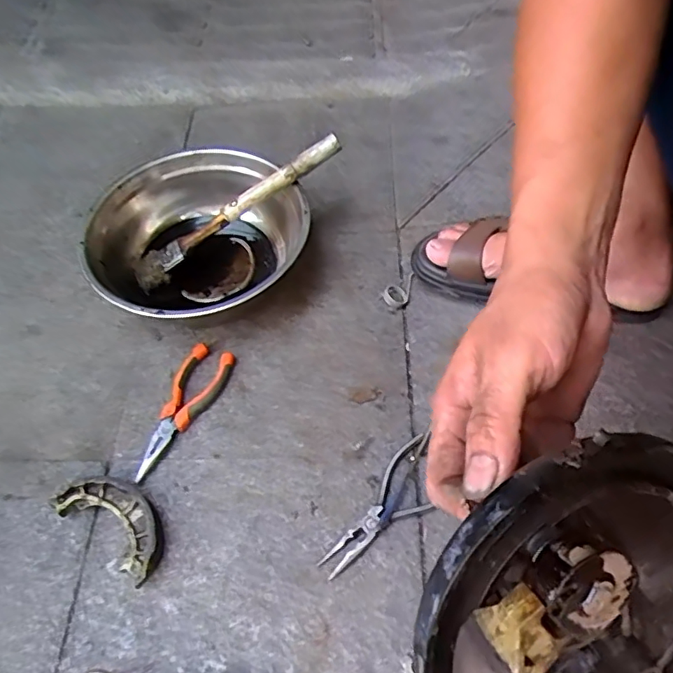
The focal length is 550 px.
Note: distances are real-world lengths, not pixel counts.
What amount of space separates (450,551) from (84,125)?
0.840m

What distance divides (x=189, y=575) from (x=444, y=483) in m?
0.325

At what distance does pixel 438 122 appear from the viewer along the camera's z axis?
78.8cm

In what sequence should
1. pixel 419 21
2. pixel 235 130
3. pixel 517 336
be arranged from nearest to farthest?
pixel 517 336
pixel 235 130
pixel 419 21

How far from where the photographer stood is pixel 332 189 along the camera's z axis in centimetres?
72.8

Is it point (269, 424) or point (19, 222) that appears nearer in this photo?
point (269, 424)

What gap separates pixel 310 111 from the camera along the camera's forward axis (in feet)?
2.757

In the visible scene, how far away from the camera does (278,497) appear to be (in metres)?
0.516

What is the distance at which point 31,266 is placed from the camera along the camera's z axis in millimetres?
672

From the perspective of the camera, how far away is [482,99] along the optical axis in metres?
0.805

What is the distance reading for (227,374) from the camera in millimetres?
583

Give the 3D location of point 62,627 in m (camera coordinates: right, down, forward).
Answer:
(-0.231, 0.245, 0.463)

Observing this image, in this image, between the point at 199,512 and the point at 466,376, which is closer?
the point at 466,376

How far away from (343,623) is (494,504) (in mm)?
319

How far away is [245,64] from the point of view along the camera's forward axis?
0.839 meters

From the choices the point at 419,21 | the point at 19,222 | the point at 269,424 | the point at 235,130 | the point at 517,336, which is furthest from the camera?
the point at 419,21

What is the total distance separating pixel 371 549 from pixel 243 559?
0.376 feet

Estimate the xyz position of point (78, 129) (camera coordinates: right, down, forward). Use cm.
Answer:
(-38.0, -30.6, 81.1)

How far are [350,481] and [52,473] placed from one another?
0.288 metres

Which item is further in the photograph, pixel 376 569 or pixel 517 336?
pixel 376 569

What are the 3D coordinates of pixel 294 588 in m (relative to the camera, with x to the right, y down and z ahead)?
(-0.036, 0.217, 0.472)

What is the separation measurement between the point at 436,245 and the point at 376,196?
0.497 feet

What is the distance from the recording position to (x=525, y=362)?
238 millimetres
